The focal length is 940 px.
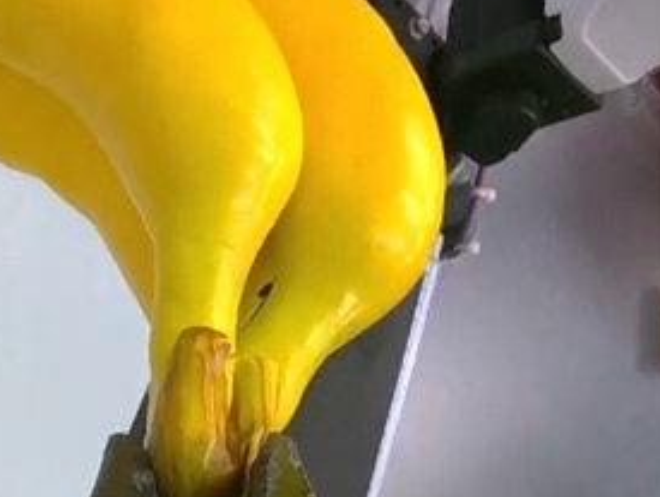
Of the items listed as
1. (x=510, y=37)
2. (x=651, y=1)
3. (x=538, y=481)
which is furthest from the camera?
(x=538, y=481)

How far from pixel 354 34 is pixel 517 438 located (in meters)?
0.503

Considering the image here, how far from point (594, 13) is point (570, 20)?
1.3cm

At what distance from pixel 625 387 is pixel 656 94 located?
28.8cm

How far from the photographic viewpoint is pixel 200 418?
11.8 centimetres

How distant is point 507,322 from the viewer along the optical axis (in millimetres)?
647

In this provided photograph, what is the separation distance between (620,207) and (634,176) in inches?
1.73

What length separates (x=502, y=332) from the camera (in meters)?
0.640

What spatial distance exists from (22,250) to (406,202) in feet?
0.937

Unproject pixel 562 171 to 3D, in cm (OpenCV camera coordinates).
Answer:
(17.4, -5.8, 74.0)

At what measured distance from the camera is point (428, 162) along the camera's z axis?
6.34 inches

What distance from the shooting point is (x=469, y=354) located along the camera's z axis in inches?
23.97

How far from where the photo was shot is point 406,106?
162 millimetres

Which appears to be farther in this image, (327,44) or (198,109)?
(327,44)

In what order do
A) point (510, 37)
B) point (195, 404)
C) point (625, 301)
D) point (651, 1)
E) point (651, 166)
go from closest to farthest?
1. point (195, 404)
2. point (651, 1)
3. point (510, 37)
4. point (625, 301)
5. point (651, 166)

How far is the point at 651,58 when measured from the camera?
0.446 meters

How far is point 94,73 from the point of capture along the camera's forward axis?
0.143 metres

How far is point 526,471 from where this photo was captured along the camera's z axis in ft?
2.053

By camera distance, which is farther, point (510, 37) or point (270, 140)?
point (510, 37)

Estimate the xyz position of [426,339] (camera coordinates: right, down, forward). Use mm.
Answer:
(58, 56, 582)

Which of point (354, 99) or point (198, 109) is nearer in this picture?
point (198, 109)

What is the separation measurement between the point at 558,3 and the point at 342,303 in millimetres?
336

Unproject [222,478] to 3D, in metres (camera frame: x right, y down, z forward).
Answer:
(-0.014, 0.030, 0.118)
